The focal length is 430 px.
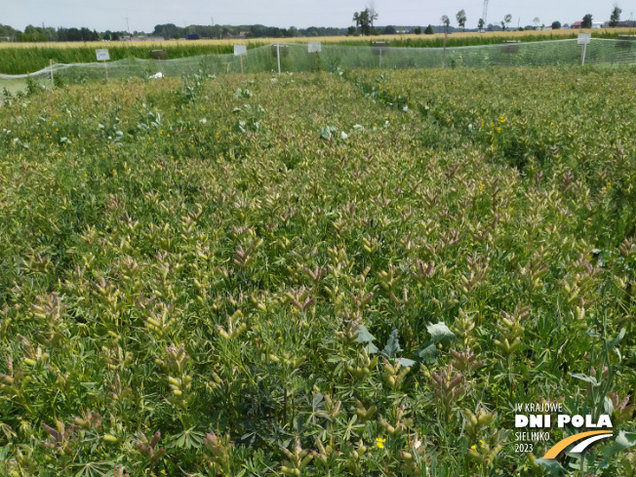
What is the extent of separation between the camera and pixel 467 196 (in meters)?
4.05

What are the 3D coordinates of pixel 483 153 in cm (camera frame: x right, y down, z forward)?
(242, -124, 629)

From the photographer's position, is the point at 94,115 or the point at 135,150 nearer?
the point at 135,150

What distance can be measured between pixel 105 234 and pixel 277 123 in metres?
4.76

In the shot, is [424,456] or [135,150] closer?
[424,456]

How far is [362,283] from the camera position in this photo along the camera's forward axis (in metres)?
2.65

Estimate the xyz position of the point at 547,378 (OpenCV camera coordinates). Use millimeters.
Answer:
(1125, 688, 2102)

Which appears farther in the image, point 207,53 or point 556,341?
point 207,53

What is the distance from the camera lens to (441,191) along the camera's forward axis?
433 cm

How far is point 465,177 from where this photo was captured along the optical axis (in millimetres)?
4570

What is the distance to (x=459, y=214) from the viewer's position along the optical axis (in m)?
3.74

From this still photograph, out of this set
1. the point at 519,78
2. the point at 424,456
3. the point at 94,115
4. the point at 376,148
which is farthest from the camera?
the point at 519,78

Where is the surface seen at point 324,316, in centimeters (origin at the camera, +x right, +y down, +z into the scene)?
(4, 45, 249)

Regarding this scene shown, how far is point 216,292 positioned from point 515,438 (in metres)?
1.89

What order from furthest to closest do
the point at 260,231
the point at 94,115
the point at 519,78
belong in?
the point at 519,78, the point at 94,115, the point at 260,231

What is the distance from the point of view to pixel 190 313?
2674 mm

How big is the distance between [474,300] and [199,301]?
1736 millimetres

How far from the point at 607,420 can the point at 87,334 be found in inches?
112

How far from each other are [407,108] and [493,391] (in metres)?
8.89

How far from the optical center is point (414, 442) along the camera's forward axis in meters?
1.59

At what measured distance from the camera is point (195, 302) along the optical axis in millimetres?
2793

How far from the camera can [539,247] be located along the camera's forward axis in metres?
3.14

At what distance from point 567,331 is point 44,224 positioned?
460cm
